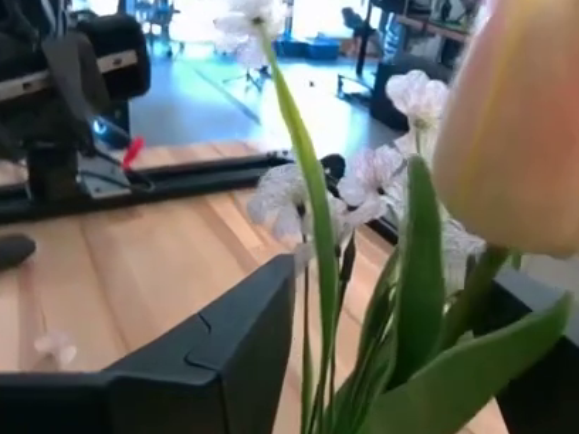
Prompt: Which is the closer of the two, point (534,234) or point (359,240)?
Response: Point (534,234).

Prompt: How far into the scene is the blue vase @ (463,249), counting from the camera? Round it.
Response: No blue vase in view.

